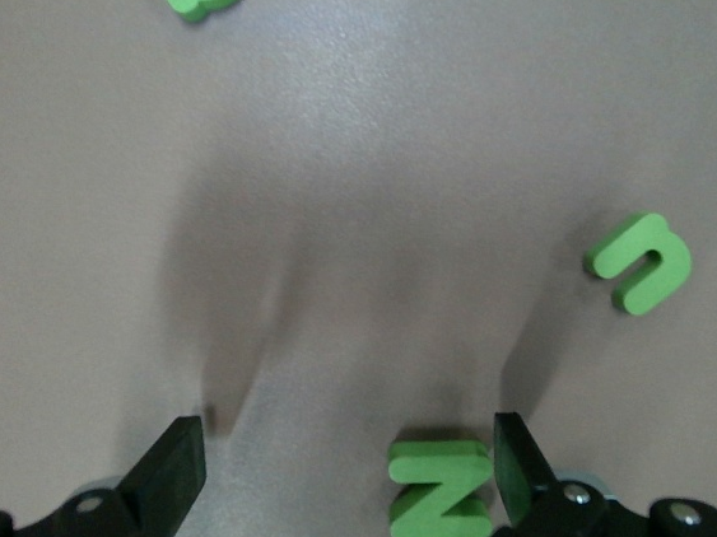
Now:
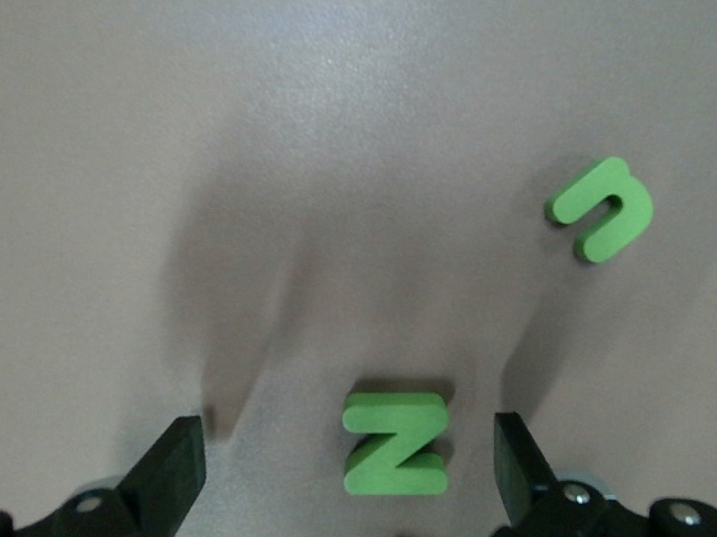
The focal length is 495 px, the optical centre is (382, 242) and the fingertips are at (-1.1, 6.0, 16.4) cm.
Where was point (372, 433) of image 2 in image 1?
[417, 483]
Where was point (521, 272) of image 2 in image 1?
[561, 323]
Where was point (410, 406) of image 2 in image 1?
[454, 456]
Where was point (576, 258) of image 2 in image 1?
[615, 309]
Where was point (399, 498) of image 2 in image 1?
out of view
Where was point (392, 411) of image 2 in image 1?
[437, 461]
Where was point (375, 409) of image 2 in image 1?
[420, 459]
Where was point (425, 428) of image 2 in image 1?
[470, 477]
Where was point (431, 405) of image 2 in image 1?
[474, 454]
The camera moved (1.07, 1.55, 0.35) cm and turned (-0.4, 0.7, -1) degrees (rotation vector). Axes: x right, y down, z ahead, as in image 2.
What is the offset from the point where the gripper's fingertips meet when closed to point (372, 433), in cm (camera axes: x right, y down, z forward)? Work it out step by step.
Match in image 1: (417, 483)
Lens distortion: small
Corrected for the turn = (417, 483) rotated by (0.4, -0.7, 1) degrees = (407, 479)
Parallax in y = 479 − 433 = 46 px
Pixels from centre = 479 − 242 = 237 px
Depth = (focal length × move down − pixels from centre × move ahead) / parallax = (495 × 1.55 − 237 × 0.35) / 46 = (767.25 − 82.95) / 46 = 684.3 / 46 = 14.9 cm
Right of the camera = (x − centre x) × depth / focal length = (372 − 382) × 14.9 / 495 = -0.3 cm
Down from the camera = (y − centre y) × depth / focal length = (433 − 242) × 14.9 / 495 = 5.7 cm
Offset = (right, down, depth) − fingertips = (-0.3, 5.7, 14.9) − (-1.1, 6.0, 16.4) = (0.8, -0.3, -1.5) cm
Is that point where the fingertips would close? yes
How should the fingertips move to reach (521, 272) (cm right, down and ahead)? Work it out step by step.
Match in image 1: (561, 323)
Lens distortion: small
Corrected for the turn = (561, 323) rotated by (0.4, -0.7, 1) degrees = (553, 322)
Parallax in y = 322 − 272 = 50 px
Pixels from centre = 322 − 242 = 80 px
Depth = (focal length × move down − pixels from centre × move ahead) / parallax = (495 × 1.55 − 80 × 0.35) / 50 = (767.25 − 28) / 50 = 739.25 / 50 = 14.8 cm
Right of the camera = (x − centre x) × depth / focal length = (521 − 382) × 14.8 / 495 = 4.2 cm
Down from the camera = (y − centre y) × depth / focal length = (272 − 242) × 14.8 / 495 = 0.9 cm
Offset = (right, down, depth) − fingertips = (4.2, 0.9, 14.8) − (-1.1, 6.0, 16.4) = (5.3, -5.1, -1.6) cm
Is that point where the fingertips would close? no
